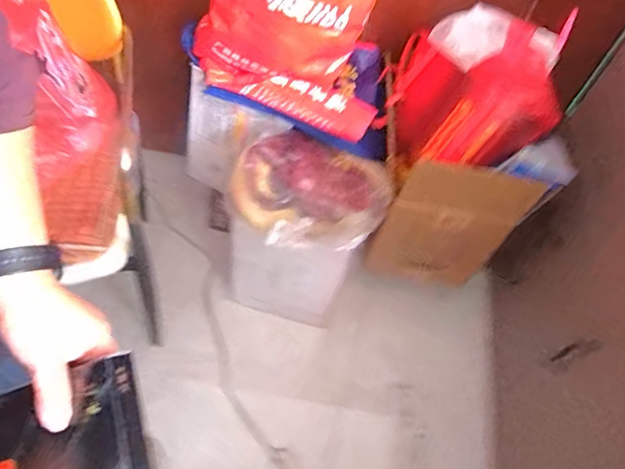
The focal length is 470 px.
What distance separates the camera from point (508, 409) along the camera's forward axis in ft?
4.02

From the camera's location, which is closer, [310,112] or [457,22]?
[310,112]

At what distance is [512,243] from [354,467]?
2.446 feet

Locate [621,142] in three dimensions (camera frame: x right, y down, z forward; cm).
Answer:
(76.7, -23.4, 119.8)

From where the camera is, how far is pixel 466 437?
1199 mm

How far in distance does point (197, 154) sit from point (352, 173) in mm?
454

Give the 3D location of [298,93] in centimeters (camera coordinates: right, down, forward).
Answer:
(-2.9, -29.7, 96.2)

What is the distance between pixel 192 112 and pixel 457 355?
0.94 meters

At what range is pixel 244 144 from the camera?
44.24 inches

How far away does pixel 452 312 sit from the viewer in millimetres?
1372

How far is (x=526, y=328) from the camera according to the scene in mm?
1292

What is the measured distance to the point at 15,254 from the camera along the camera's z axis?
34.7cm

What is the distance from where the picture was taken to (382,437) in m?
1.19

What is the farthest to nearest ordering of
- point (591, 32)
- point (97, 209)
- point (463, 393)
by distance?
point (463, 393) > point (591, 32) > point (97, 209)

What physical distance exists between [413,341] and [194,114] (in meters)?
0.84

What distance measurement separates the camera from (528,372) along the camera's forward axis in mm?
1255

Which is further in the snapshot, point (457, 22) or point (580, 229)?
point (580, 229)

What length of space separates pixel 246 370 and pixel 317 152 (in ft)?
1.95

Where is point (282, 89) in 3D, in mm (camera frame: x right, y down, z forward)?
(-63, -306, 962)

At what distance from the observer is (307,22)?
860 millimetres

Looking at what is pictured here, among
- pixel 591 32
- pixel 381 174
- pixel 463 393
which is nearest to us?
pixel 381 174

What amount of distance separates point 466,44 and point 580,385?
855 millimetres

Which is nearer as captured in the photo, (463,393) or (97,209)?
(97,209)
